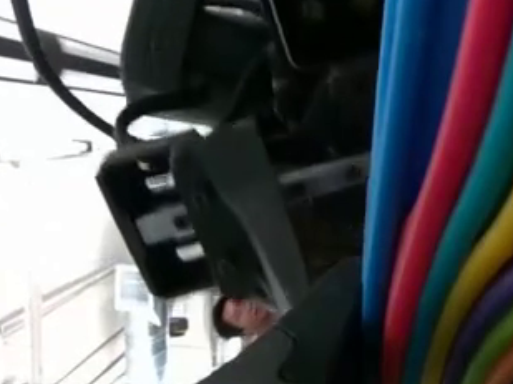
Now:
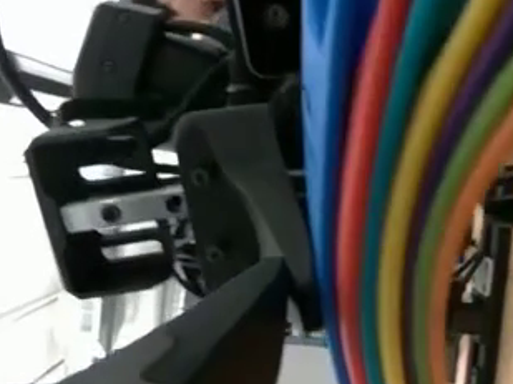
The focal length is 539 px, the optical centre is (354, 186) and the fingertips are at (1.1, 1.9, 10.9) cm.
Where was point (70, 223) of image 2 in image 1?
[146, 234]
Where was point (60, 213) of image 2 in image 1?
[136, 226]
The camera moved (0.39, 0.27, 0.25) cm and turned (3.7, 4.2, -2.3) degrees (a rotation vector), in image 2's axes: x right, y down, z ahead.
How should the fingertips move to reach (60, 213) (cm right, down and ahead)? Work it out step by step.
Match in image 1: (136, 226)
Lens distortion: too large to triangulate
Estimated depth ~ 17.1 cm
Right of the camera = (x - centre x) * depth / focal length = (60 - 354) * 17.1 / 539 = -9.3 cm
Down from the camera = (y - centre y) * depth / focal length = (213 - 186) * 17.1 / 539 = 0.9 cm
Offset = (right, down, depth) - fingertips = (-9.3, 0.9, 17.1) - (1.1, 1.9, 10.9) = (-10.4, -1.0, 6.2) cm
Between the fingers? no
